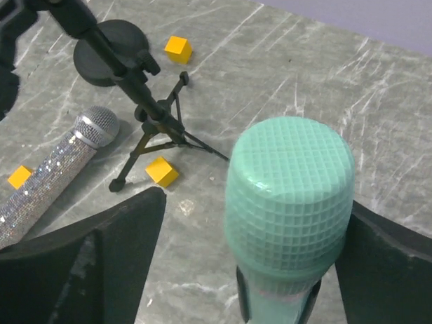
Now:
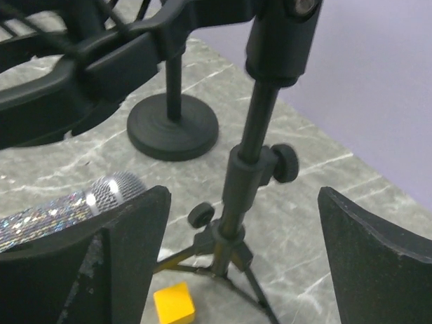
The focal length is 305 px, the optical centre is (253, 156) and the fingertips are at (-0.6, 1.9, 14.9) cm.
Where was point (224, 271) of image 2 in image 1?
[182, 139]
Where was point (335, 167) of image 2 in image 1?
[250, 24]
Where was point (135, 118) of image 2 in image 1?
[79, 62]
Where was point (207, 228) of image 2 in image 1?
[146, 119]
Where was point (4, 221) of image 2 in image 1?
[38, 168]
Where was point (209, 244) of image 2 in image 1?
[151, 128]
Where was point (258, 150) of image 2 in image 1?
[120, 65]
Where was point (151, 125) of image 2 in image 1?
[93, 62]
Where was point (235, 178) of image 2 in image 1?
[128, 86]
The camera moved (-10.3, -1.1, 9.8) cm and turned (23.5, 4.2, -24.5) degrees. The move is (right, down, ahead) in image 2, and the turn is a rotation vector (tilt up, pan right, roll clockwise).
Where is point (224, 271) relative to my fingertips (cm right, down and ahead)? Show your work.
Match in image 1: (182, 139)
Lens distortion: small
Corrected for the turn = (182, 139) rotated by (-23.5, -4.2, 24.5) degrees = (142, 230)
Shift in x = 142 − 224 = -82 px
Pixels from centre = 142 − 253 = -111 px
Depth = (focal length × move right − pixels from centre × move ahead) / shift = (305 × (-10.3) − (-111) × 9.8) / (-82) = (-3141.5 − (-1087.8)) / (-82) = -2053.7 / (-82) = 25.0 cm
Right of the camera = (x − centre x) × depth / focal length = (224 − 253) × 25.0 / 305 = -2.4 cm
Down from the camera = (y − centre y) × depth / focal length = (271 − 156) × 25.0 / 305 = 9.4 cm
From the fingertips = (right, down, depth) − fingertips = (-2.4, 9.4, 25.0) − (-0.6, 1.9, 14.9) = (-1.8, 7.5, 10.1) cm
Between the fingers? no
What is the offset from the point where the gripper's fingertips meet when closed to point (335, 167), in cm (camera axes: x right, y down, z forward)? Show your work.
Match in image 1: (250, 24)
Lens distortion: small
Corrected for the turn = (250, 24) rotated by (-23.5, -4.2, 24.5) degrees = (254, 158)
Shift in x = 254 − 335 = -81 px
Pixels from centre = 254 − 253 = 1 px
Depth = (focal length × move right − pixels from centre × move ahead) / shift = (305 × (-10.3) − 1 × 9.8) / (-81) = (-3141.5 − 9.8) / (-81) = -3151.3 / (-81) = 38.9 cm
Right of the camera = (x − centre x) × depth / focal length = (335 − 253) × 38.9 / 305 = 10.5 cm
Down from the camera = (y − centre y) × depth / focal length = (167 − 156) × 38.9 / 305 = 1.4 cm
From the fingertips = (right, down, depth) − fingertips = (10.5, 1.4, 38.9) − (-0.6, 1.9, 14.9) = (11.1, -0.5, 24.0) cm
Between the fingers? no
